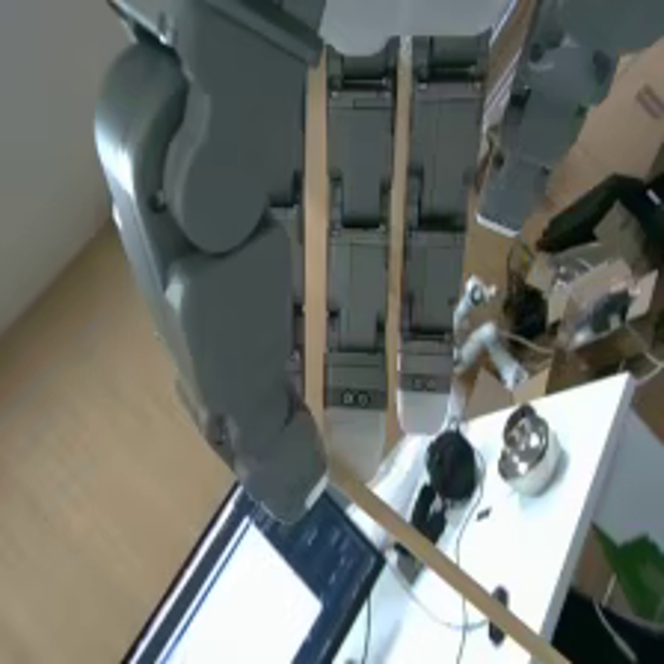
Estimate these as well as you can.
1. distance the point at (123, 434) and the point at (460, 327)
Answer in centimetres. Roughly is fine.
It comes to 214 centimetres.
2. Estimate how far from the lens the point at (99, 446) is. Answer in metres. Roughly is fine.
I'd estimate 2.27 metres.
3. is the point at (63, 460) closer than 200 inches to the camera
yes
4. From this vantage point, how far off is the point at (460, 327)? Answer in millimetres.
It's 2713 millimetres away.
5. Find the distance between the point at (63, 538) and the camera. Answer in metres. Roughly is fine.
About 2.16 metres.
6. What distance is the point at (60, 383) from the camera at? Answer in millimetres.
I'd say 2279 millimetres.
